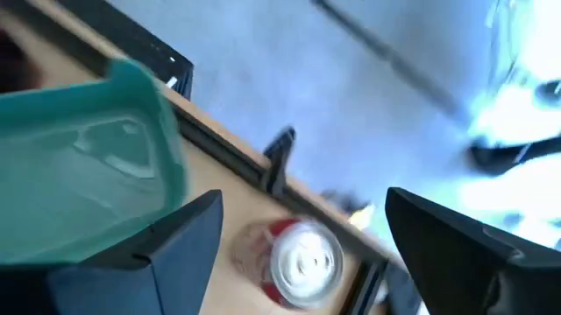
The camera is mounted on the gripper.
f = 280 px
How far ahead, along the approach direction, is the red can @ (294, 257) from the gripper fingers in millimetres?
=> roughly 63 mm
vertical offset of the red can @ (294, 257) from the tool axis in the end effector's frame in millimetres?
=> 77 mm down
